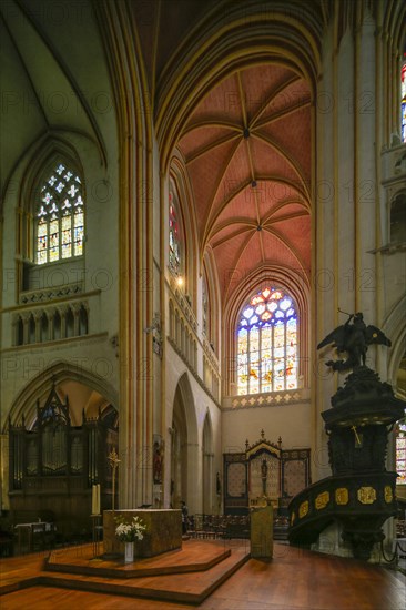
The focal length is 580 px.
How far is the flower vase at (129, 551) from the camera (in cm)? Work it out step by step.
Edges: (129, 541), (129, 563)
Physical span ≈ 35.8 cm
Span in the image = 563 - 541 = 22 px
Distance from the camera = focal length · physical span / span in the image = 580 · 35.8 / 22 = 943.8 cm
